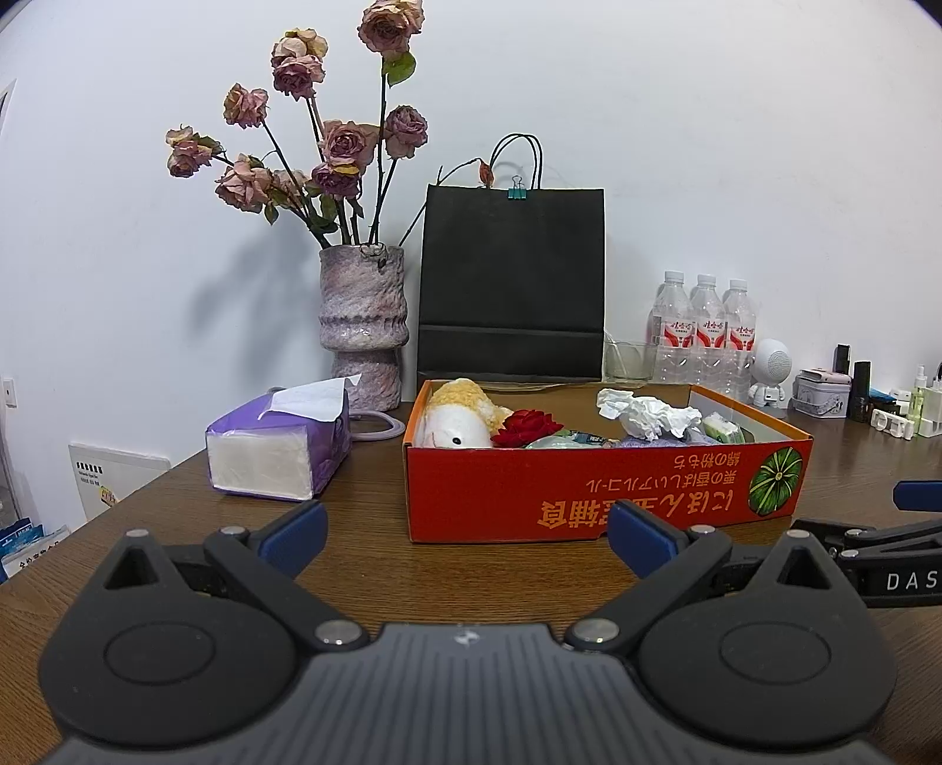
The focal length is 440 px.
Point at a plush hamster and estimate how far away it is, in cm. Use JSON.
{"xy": [459, 418], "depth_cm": 35.4}
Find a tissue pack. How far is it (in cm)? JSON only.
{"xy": [276, 455], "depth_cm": 33.0}
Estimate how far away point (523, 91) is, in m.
0.611
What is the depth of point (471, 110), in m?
0.624
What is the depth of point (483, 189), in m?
0.570
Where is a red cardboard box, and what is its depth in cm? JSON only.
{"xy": [465, 495], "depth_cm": 27.7}
